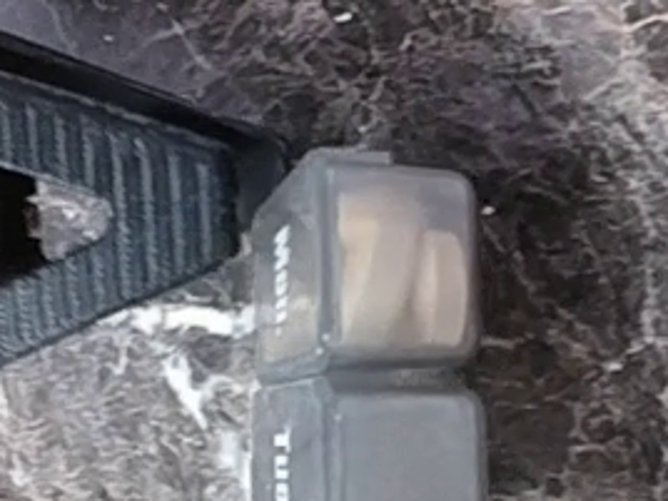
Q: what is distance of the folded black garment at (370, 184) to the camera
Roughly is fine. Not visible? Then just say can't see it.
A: can't see it
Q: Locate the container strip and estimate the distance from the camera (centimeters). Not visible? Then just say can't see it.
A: (372, 464), 10 cm
